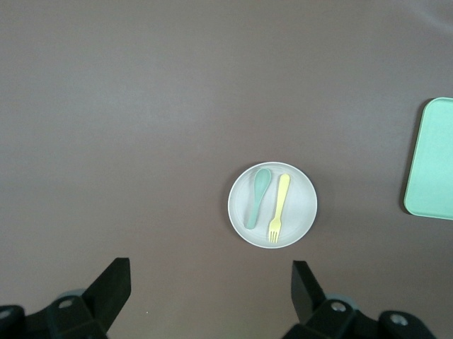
How far is the spoon from me, looking through this camera? I need it in inches. Leave out the unit.

24.7

How far is the fork from me, looking through this camera? I need it in inches. Leave out the unit.

24.7

How far is the plate from me, looking through this camera? I need it in inches. Leave out the unit.

24.8

In the real world, how wide is the plate? I need it in inches. Leave out the unit.

8.0

Can you estimate how far the fork @ column 279, row 208 is from the plate @ column 304, row 205? I need it in inches. Leave out the unit.

2.3

